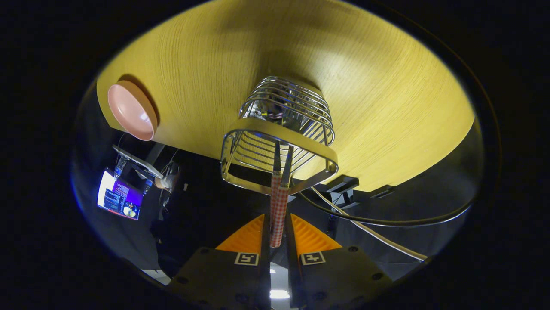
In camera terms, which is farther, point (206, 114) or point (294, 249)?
point (206, 114)

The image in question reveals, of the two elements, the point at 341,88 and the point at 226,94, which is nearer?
the point at 341,88

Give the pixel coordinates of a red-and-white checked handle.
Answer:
(278,210)

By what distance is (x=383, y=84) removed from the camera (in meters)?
0.096

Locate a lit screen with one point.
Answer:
(118, 197)

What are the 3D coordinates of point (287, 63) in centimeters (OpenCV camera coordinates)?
(0.9, -11.0, 10.8)

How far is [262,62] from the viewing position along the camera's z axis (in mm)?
110

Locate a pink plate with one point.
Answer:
(131, 111)

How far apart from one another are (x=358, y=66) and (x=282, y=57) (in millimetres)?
75

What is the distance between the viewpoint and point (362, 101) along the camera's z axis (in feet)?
0.421

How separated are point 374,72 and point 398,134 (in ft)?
0.390

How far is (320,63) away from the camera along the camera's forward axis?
3.96 inches

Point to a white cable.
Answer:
(377, 236)

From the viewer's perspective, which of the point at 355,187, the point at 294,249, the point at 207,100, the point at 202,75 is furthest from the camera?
the point at 355,187

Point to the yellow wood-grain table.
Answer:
(386, 86)

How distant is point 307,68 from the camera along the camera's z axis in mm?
110

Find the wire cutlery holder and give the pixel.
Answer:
[279,137]

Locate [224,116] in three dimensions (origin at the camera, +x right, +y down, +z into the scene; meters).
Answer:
(-0.083, -0.077, 0.194)

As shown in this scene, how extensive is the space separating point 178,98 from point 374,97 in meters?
0.274

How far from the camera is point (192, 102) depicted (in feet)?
0.555

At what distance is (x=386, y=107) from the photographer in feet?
0.400

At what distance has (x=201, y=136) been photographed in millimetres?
254

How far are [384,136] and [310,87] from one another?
0.140m
